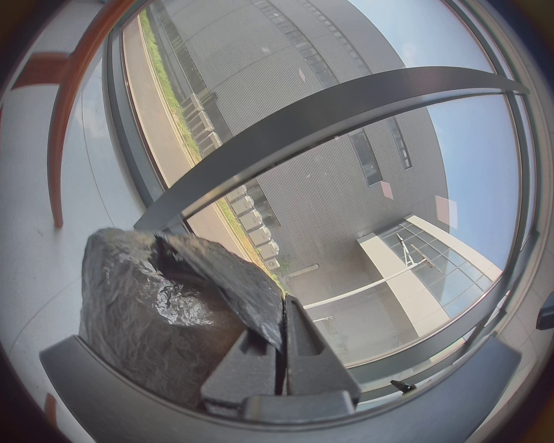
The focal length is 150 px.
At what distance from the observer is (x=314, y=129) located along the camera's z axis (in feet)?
0.73

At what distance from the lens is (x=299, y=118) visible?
217mm

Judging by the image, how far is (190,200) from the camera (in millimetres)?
288

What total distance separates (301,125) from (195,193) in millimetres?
239

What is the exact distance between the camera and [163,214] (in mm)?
311

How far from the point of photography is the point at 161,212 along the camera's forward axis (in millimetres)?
310

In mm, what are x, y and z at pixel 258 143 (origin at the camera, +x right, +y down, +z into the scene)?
(-31, -134, 238)

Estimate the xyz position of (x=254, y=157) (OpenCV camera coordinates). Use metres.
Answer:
(-0.038, -0.112, 0.247)

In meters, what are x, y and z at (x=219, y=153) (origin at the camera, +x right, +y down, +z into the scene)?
(-0.104, -0.125, 0.249)

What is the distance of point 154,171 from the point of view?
415mm

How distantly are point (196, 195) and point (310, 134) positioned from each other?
0.25 meters

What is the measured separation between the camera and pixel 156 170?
424 mm

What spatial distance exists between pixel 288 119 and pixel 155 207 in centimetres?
35.6

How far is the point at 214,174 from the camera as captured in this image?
264mm

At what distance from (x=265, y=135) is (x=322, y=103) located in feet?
0.37

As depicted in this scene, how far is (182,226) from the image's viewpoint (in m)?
0.47

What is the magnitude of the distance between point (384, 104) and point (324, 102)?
4.67 inches
